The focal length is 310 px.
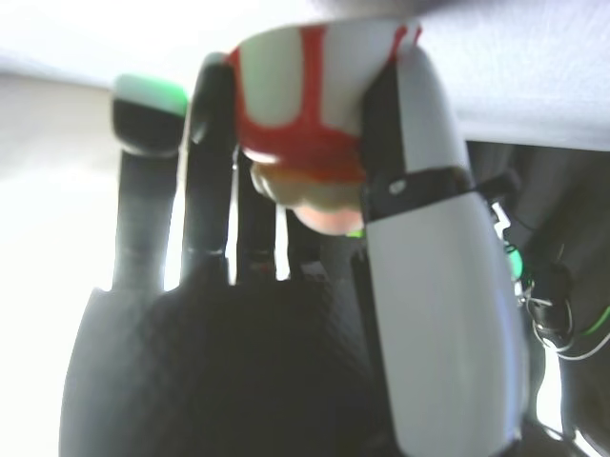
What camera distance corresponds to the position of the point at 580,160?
613 mm

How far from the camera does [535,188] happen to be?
26.41 inches

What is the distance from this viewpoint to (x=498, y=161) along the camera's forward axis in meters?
0.702

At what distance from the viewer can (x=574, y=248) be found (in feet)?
2.132

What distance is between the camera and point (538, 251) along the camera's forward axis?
0.690 m

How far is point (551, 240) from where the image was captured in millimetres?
672
